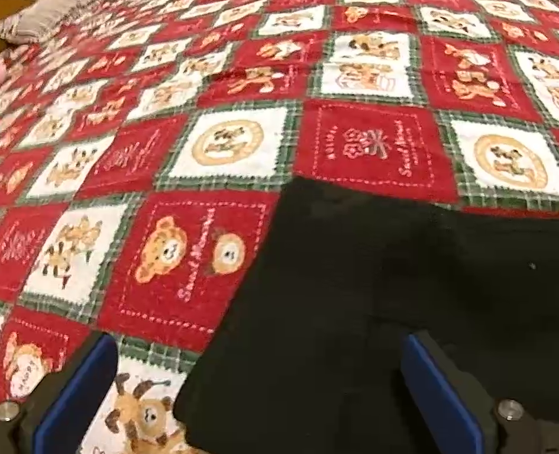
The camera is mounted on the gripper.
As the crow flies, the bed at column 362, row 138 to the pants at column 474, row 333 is 14.2 centimetres.
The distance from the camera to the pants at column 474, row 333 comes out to 11.7 centimetres.
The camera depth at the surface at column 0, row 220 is 25.5 centimetres.
